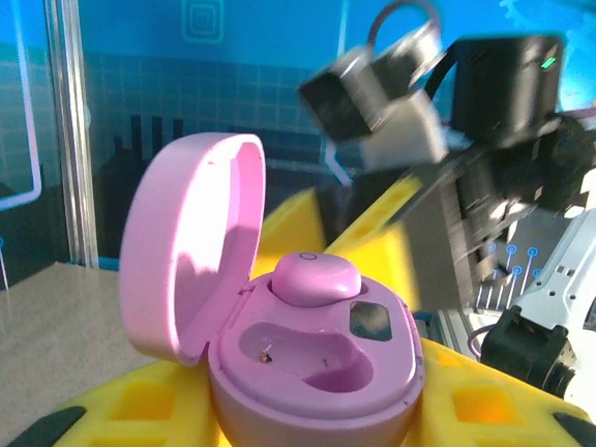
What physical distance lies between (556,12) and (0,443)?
90.8cm

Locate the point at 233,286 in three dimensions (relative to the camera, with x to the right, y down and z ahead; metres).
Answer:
(-0.016, 0.015, 0.099)

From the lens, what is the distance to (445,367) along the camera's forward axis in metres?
0.07

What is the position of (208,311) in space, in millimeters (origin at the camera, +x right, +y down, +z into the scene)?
(-19, 19, 88)

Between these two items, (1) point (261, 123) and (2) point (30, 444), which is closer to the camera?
(2) point (30, 444)

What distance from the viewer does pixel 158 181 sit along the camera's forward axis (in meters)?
0.06

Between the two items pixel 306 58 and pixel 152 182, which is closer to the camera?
pixel 152 182

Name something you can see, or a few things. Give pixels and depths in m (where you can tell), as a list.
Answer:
- charging case [321, 376]: 0.071 m
- lid [186, 241]

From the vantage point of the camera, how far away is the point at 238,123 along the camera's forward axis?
0.74m

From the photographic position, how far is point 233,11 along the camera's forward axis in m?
0.69

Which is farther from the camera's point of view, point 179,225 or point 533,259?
point 533,259

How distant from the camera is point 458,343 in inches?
25.53

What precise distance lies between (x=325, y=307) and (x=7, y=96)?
0.78 meters

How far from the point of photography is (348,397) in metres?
0.06

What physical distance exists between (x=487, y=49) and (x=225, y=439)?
0.763ft

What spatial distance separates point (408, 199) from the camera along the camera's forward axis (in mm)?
161

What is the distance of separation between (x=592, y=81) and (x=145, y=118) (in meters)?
0.77

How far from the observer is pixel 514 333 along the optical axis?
1.376ft
